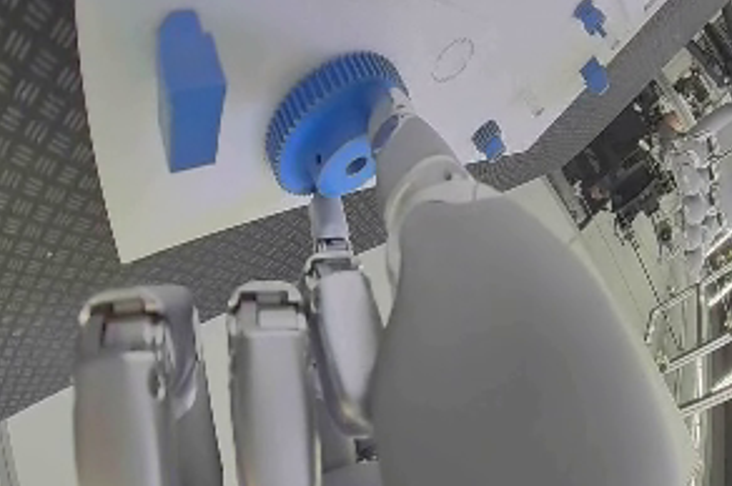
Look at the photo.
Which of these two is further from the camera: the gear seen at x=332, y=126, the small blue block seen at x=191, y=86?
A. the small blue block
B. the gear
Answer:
B
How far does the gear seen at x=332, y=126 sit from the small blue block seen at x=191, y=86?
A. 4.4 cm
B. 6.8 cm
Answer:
B
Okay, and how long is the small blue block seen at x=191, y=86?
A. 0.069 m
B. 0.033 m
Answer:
B
